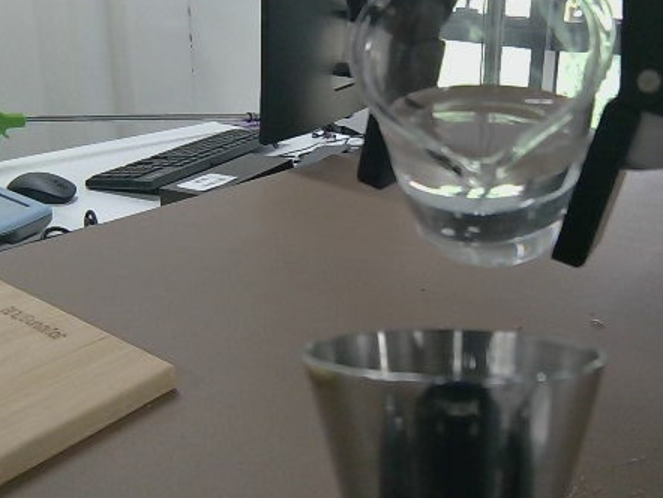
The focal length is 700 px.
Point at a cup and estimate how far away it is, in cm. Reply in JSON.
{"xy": [482, 48], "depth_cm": 14.8}
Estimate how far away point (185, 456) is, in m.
0.380
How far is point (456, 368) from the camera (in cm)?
13.6
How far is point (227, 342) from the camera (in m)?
0.499
